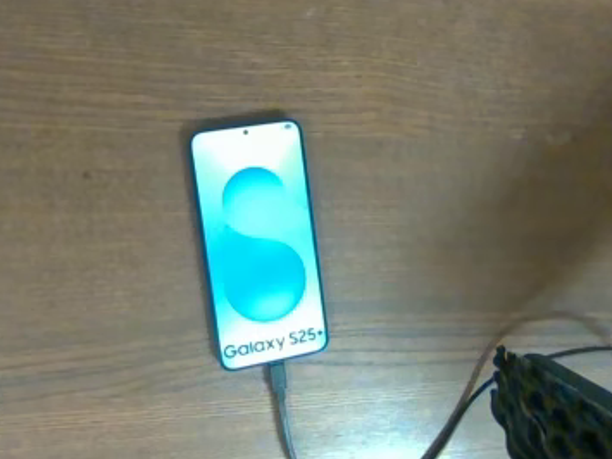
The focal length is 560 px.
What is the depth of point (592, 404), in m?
0.075
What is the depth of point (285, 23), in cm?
37.8
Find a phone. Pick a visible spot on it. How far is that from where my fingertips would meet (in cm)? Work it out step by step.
Where the fingertips would meet: pixel (246, 378), depth ≈ 9.5 cm
Phone: pixel (245, 156), depth ≈ 36.3 cm
Forward = object depth − fingertip depth = 36.3 − 9.5 = 26.8 cm
Right of the fingertips ≈ -0.3 cm
Down from the fingertips ≈ -4.9 cm
Straight-line distance = √(forward² + right² + down²) = √(26.8² + (-0.3)² + (-4.9)²) = 27.2 cm
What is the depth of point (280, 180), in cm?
36.8
